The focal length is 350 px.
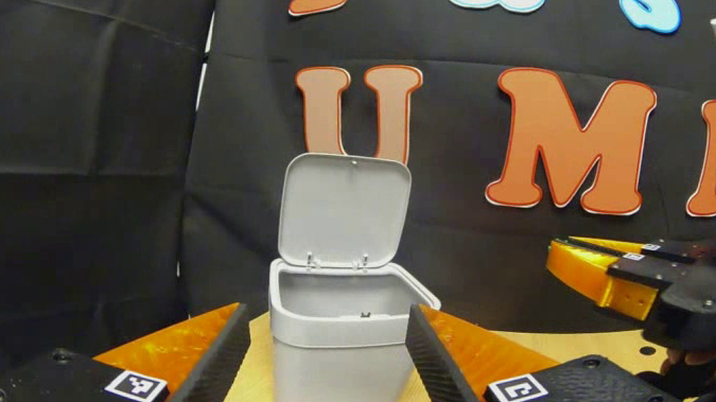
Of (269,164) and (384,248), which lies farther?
(269,164)

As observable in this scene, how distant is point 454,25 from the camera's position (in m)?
0.67

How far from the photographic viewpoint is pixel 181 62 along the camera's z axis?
2.574 feet

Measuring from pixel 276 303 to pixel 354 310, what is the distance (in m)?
0.27

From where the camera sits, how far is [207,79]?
34.16 inches

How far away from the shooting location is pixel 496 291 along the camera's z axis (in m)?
0.77

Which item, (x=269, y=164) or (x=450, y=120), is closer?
(x=450, y=120)

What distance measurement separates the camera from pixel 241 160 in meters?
0.88

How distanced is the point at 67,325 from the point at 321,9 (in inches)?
45.45

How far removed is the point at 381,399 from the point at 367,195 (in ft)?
1.26

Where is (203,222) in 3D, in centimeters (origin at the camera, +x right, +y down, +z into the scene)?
(-44.7, 8.3, 92.0)

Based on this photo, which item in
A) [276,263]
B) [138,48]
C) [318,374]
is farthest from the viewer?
[138,48]

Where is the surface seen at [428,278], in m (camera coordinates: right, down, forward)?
(0.173, 0.220, 0.811)

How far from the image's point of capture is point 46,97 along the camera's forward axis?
0.44 meters

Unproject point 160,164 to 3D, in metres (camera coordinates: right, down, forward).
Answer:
(-0.528, -0.093, 0.799)

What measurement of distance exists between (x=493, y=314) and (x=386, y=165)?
0.55m

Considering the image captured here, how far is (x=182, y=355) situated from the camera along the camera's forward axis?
0.320 feet

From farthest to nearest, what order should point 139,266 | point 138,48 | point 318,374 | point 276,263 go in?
point 139,266
point 138,48
point 276,263
point 318,374

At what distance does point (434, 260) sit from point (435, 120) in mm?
370

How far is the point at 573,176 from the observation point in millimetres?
641

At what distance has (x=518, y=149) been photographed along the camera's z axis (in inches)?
26.36

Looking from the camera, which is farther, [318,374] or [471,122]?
[471,122]

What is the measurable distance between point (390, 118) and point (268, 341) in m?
0.66
